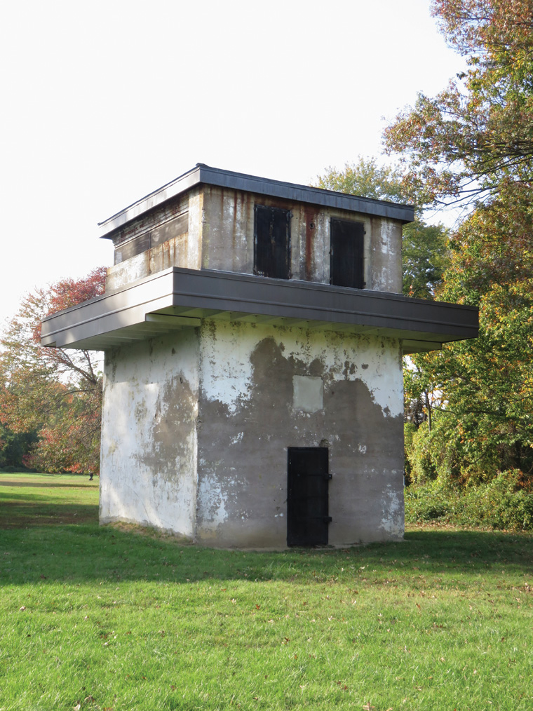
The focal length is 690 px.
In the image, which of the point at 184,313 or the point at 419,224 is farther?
the point at 419,224

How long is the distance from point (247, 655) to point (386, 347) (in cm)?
1092

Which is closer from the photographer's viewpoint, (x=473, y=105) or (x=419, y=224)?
(x=473, y=105)

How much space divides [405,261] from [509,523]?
2326 centimetres

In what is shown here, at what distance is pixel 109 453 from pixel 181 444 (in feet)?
13.5

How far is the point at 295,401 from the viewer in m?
15.2

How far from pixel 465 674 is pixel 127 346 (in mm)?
12734

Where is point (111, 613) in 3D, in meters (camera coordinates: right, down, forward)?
(-1.79, 2.98, 7.95)

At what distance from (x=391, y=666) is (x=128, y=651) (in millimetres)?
2513

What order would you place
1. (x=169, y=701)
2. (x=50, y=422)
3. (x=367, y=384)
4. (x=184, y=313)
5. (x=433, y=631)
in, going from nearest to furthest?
(x=169, y=701)
(x=433, y=631)
(x=184, y=313)
(x=367, y=384)
(x=50, y=422)

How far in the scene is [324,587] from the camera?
1013 cm

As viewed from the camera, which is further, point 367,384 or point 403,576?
point 367,384

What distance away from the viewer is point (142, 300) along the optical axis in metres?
13.6

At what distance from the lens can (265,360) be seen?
49.1 feet

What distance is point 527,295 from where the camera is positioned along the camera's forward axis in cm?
1794

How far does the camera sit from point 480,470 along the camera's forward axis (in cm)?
2389

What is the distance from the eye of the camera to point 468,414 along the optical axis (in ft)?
66.1

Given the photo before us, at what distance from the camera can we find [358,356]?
16.2 m

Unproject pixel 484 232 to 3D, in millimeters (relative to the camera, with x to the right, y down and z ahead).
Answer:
(5339, -3017, 16875)

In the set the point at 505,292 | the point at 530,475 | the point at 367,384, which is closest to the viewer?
the point at 367,384

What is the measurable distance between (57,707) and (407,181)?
13639 mm

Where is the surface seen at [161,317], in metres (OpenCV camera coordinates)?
(-2.08, -0.75, 13.68)

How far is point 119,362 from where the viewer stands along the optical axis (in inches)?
703
